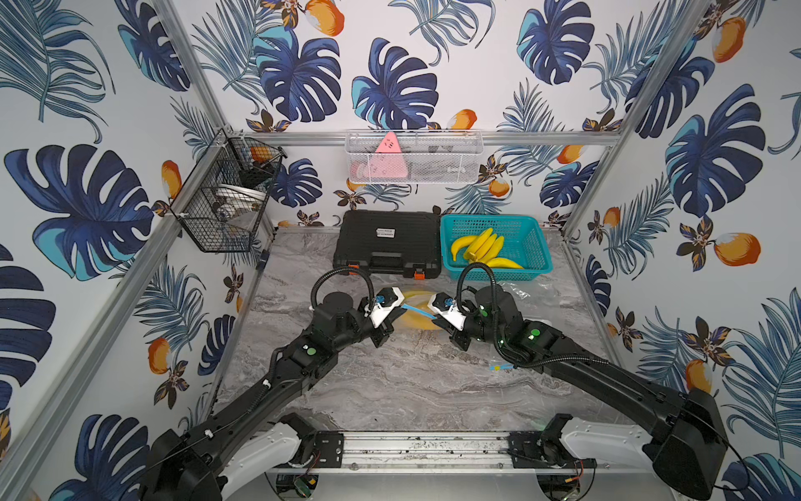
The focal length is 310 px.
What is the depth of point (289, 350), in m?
0.57
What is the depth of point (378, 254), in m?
1.05
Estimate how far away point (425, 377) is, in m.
0.88
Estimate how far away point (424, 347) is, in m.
0.93
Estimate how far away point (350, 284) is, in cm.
108.4
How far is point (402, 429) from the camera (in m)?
0.80
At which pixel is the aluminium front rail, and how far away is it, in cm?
(369, 452), 77.2 cm
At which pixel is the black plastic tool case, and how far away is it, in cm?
(382, 243), 110.0 cm
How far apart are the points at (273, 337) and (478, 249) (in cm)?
75.0
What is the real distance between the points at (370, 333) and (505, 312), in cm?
27.7
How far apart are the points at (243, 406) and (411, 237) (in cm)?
77.3
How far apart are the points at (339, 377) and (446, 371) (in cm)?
30.4
